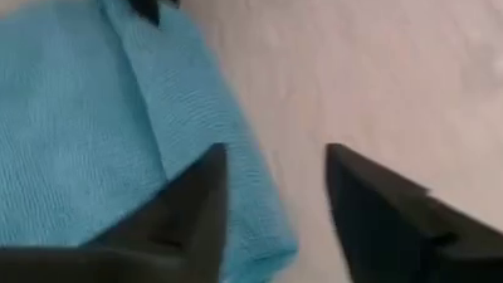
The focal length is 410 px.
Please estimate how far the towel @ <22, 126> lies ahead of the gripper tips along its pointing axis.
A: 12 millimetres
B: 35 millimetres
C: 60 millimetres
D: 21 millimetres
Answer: C
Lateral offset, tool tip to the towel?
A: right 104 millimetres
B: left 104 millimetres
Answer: B
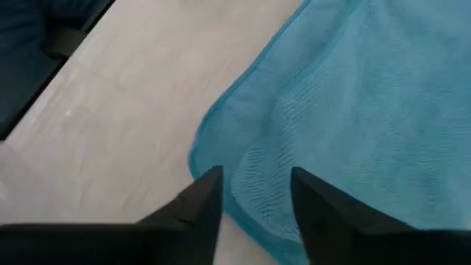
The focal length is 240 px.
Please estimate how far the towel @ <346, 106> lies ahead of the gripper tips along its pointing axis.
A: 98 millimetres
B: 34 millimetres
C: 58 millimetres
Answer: C
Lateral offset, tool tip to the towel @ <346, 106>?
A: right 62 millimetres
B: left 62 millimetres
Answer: A
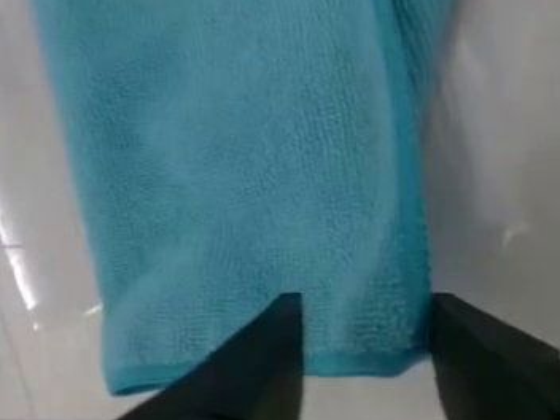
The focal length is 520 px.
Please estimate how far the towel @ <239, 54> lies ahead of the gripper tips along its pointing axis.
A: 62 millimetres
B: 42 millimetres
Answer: A
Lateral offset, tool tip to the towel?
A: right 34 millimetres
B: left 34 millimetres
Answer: B
